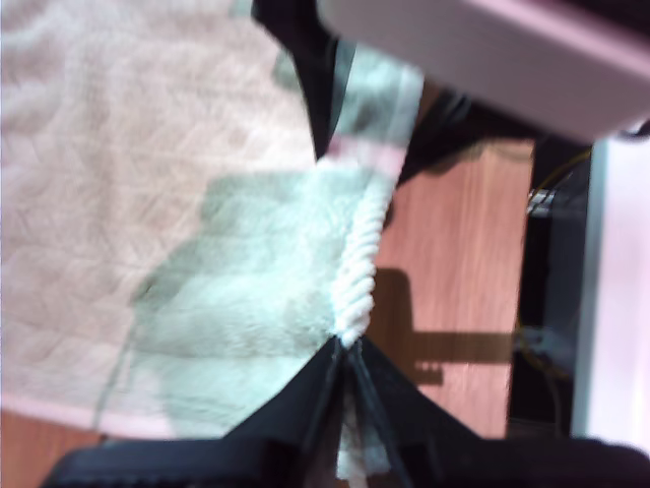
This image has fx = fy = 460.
Please verify whether the lens is less than 7.1 cm from the thick corded hem seen at (358,265).
no
Could you check which is nearer to the camera, point (26,193) or point (298,434)?
point (298,434)
I'm wondering how far the thick corded hem seen at (358,265) is from point (421,331). Give it in cm.
10.0
When you look at this photo, can you tell me which of the two, point (390,16) or point (522,215), is positioned farther away from the camera that took it?
point (522,215)
What is the depth value of point (128,49)? Give it in cm.
26.1
Find the distance between point (26,193) and point (522,215). Give it in cm.
26.9
Estimate, in the real 3D scene, the distance from point (298,434) to point (390,16). Give it in cm.
7.1
